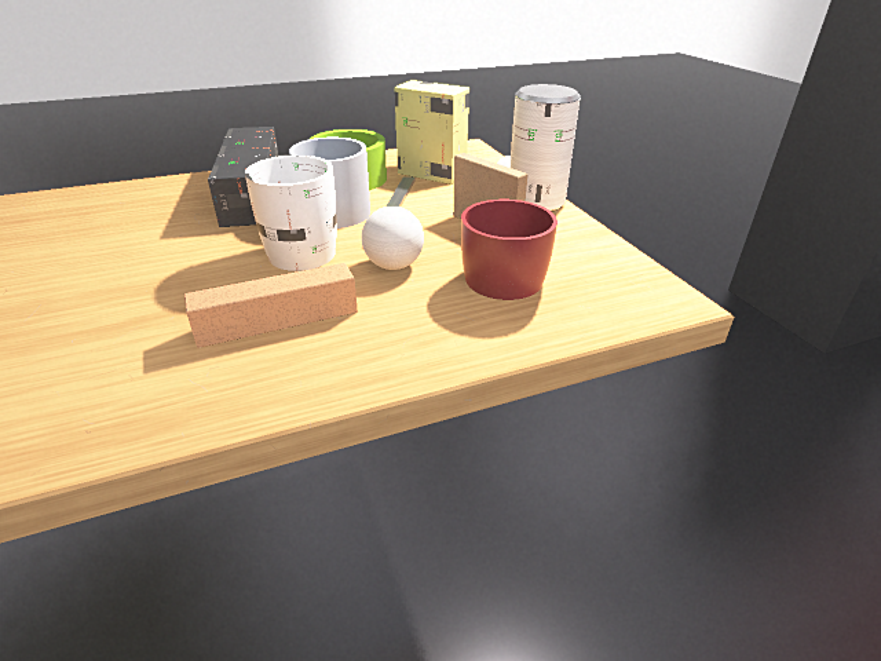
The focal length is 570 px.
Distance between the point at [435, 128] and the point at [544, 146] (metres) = 0.148
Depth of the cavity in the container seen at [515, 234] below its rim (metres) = 0.055
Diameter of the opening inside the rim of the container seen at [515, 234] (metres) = 0.074
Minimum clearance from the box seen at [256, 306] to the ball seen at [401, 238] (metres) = 0.036
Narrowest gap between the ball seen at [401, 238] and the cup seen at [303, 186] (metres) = 0.028
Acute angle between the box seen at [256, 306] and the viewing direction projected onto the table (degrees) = 66
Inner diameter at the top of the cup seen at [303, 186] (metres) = 0.068
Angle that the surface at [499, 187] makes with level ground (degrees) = 90
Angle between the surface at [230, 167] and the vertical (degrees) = 90
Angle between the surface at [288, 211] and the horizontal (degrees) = 89
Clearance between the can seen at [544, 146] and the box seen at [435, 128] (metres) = 0.076
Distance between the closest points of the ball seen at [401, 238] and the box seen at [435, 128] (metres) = 0.182
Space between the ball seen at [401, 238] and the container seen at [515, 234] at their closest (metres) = 0.036
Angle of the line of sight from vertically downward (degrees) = 54
